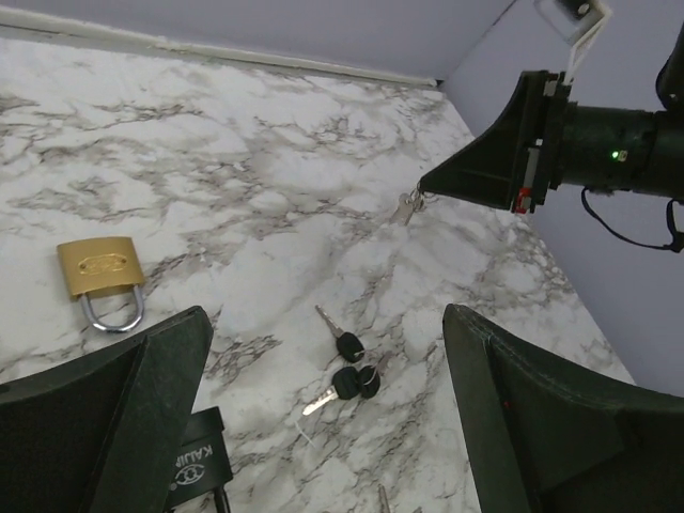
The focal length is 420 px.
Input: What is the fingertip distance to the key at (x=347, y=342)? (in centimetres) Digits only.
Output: 24.0
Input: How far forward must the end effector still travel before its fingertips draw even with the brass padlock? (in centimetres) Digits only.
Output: 10.2
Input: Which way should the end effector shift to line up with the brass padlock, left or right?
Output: left
